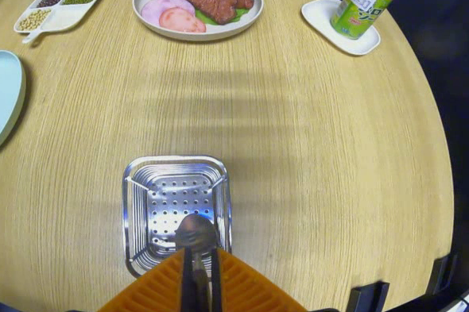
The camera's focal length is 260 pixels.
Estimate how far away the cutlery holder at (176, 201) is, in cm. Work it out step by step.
True size ≈ 11.2 cm
Opposite edges: (123, 217), (231, 212)
Apparent size = √((231 - 123)² + (217 - 212)²) = 108 px
Distance = focal length · true size / apparent size = 260 · 11.2 / 108 = 27.0 cm
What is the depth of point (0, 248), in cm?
24.5
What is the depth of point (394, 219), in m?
0.266
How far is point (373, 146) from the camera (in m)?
0.297
